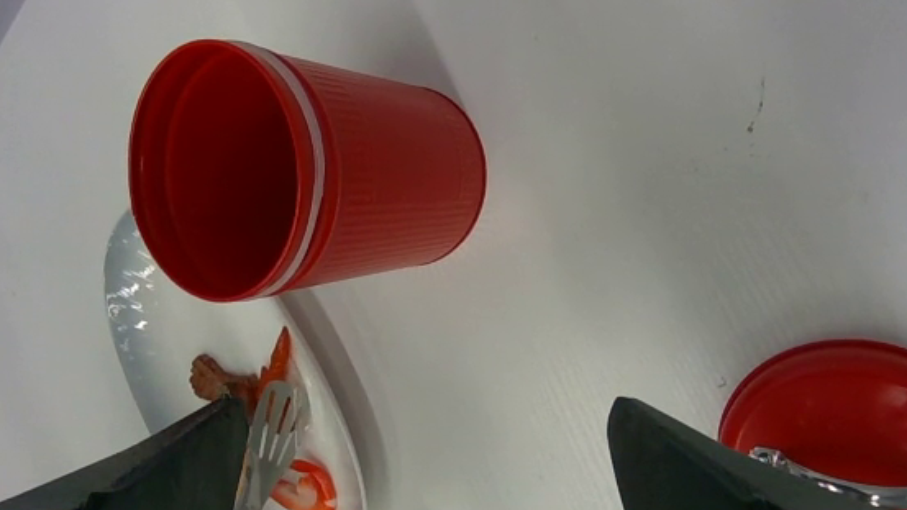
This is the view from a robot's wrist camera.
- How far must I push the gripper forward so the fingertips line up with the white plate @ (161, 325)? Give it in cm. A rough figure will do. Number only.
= 26
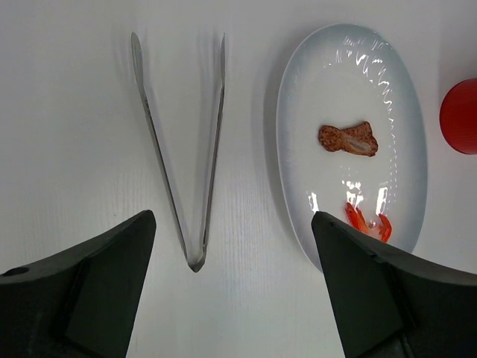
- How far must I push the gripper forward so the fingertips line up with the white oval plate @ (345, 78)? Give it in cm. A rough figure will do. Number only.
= 26
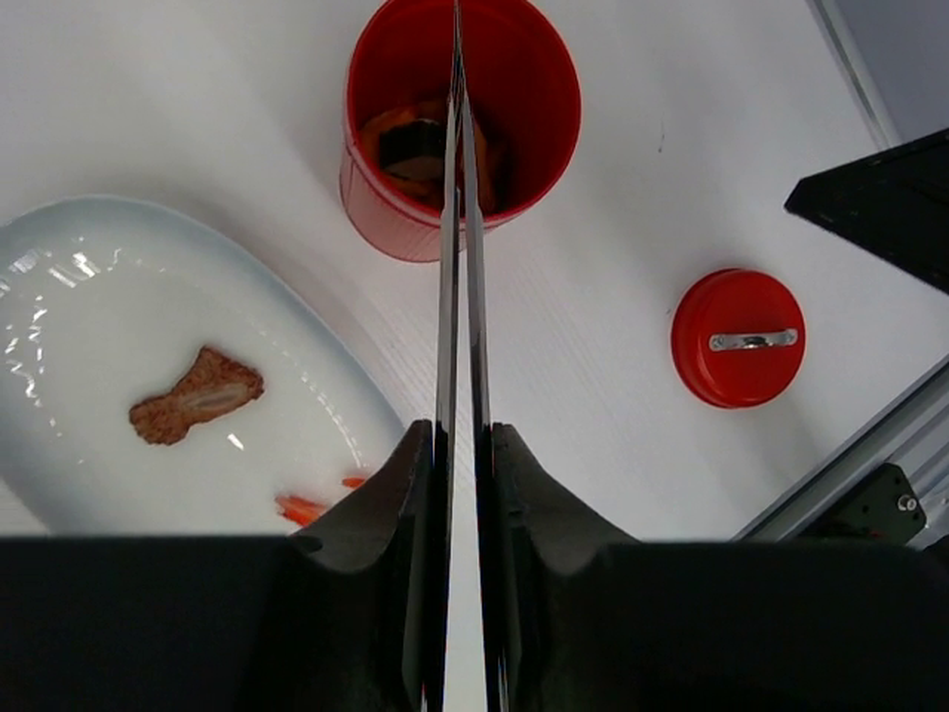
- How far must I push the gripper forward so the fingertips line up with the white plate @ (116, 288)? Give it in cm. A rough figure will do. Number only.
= 17
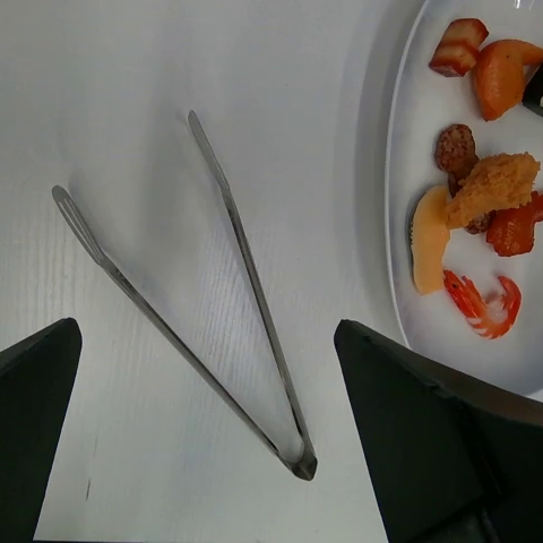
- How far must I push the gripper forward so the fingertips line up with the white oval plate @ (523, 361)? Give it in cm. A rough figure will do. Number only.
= 9
